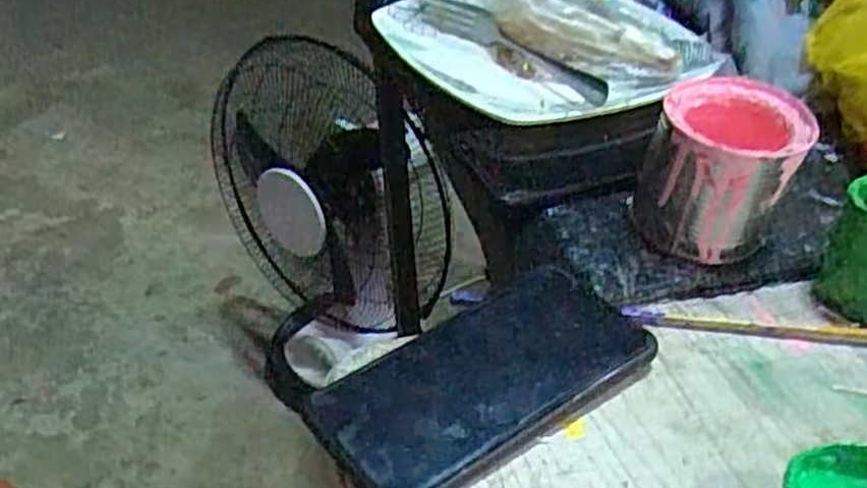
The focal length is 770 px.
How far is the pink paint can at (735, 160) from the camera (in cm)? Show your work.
Opposite edges: (754, 80), (693, 262)
True size ≈ 10.4 cm
Size in the image = sqrt((754 - 693)^2 + (262 - 80)^2) = 192 px
Distance = focal length * true size / size in the image = 770 * 10.4 / 192 = 41.7 cm
